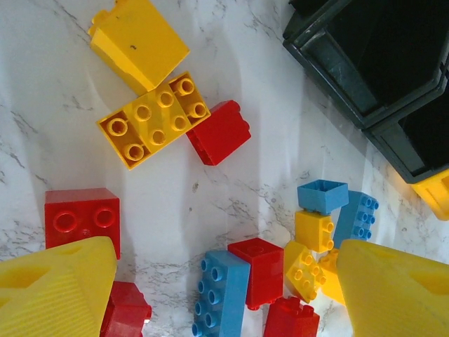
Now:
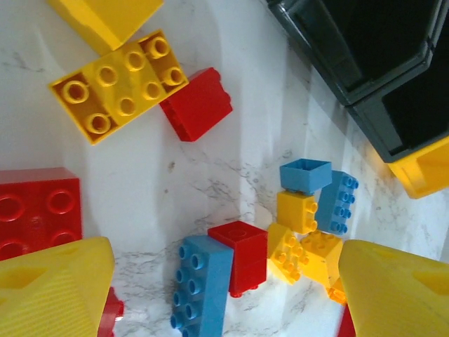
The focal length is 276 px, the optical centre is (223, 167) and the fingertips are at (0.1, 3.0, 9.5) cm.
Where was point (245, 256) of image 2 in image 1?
[262, 271]
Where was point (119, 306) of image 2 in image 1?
[147, 311]
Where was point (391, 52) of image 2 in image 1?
[406, 78]
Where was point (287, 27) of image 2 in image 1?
[302, 62]
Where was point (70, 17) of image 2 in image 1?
[115, 67]
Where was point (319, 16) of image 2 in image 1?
[331, 51]
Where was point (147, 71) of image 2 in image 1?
[175, 107]
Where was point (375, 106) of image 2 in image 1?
[392, 129]
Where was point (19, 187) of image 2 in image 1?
[74, 205]
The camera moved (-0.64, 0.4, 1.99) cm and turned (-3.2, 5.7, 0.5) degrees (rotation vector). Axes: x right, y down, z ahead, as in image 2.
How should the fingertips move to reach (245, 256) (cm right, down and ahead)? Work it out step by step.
Same point in image 1: (262, 271)
Lens distortion: small, but the point shifts too little to triangulate reliably
Estimated depth: about 18.5 cm
Right of the camera = (x - centre x) * depth / focal length = (245 - 223) * 18.5 / 276 = 1.5 cm
Down from the camera = (y - centre y) * depth / focal length = (256 - 167) * 18.5 / 276 = 6.0 cm
Offset = (right, down, depth) - fingertips = (1.5, 6.0, 18.5) - (0.1, 3.0, 9.5) = (1.4, 3.0, 9.0) cm
Would the fingertips close on that exact spot? no
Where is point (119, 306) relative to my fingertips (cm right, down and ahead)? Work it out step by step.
Same point in image 1: (147, 311)
Lens distortion: small
Without the rotation = (147, 311) rotated by (3.2, -5.7, -0.5) degrees = (120, 297)
Shift in y = 297 - 306 = -9 px, too small to triangulate
Estimated depth: about 13.6 cm
Right of the camera = (x - centre x) * depth / focal length = (119 - 223) * 13.6 / 276 = -5.1 cm
Down from the camera = (y - centre y) * depth / focal length = (306 - 167) * 13.6 / 276 = 6.8 cm
Offset = (right, down, depth) - fingertips = (-5.1, 6.8, 13.6) - (0.1, 3.0, 9.5) = (-5.2, 3.8, 4.1) cm
Would the fingertips close on that exact spot? no
